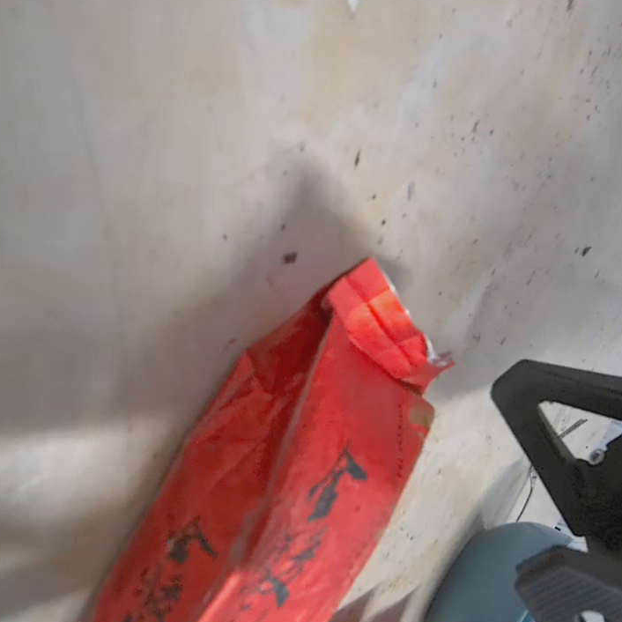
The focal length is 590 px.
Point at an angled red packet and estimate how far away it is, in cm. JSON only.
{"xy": [255, 540], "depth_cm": 9.2}
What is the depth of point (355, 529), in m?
0.11
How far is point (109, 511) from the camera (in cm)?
10.0
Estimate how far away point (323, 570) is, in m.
0.11
